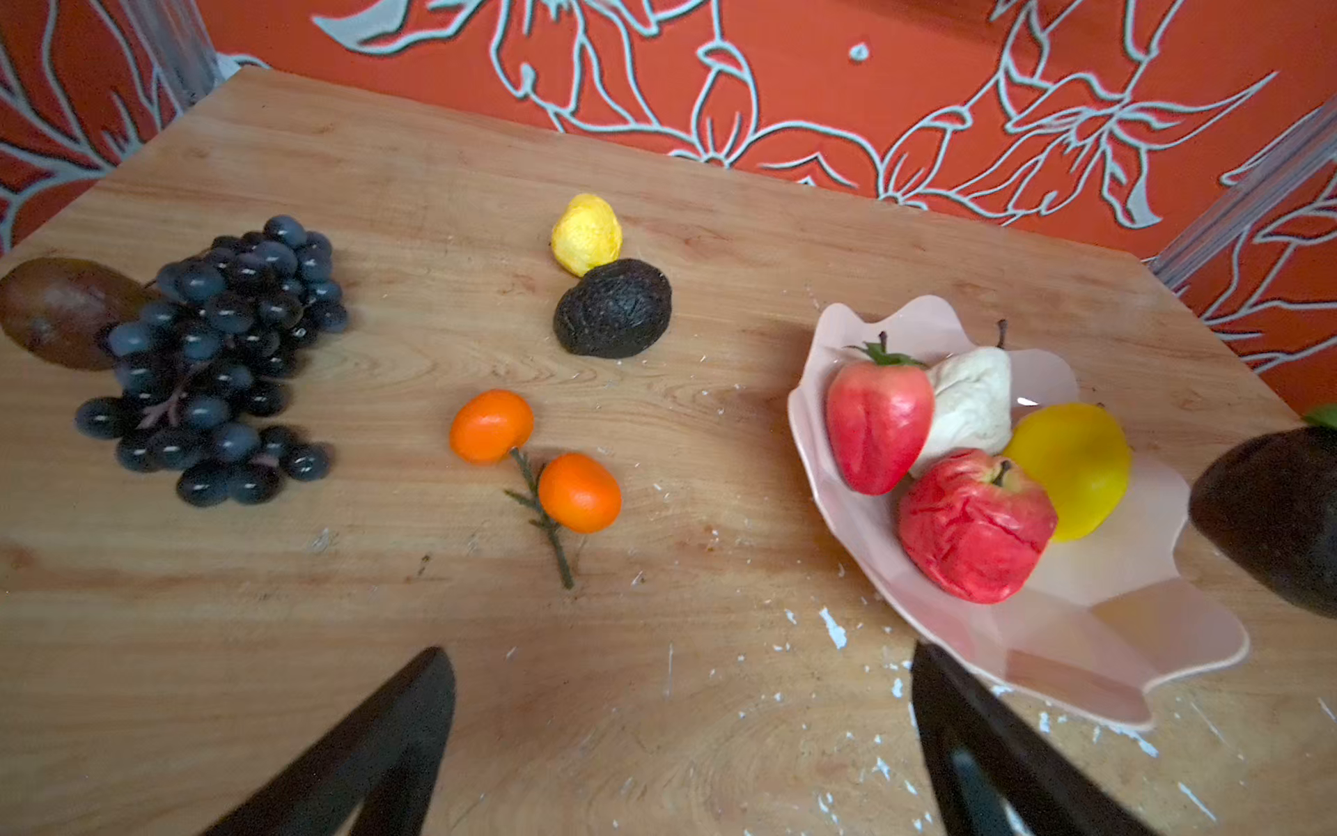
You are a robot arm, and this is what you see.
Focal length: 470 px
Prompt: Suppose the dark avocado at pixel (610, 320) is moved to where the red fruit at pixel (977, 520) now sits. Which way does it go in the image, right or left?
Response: Right.

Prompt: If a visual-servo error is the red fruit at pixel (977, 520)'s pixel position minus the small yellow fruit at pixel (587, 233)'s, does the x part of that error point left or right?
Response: Right.

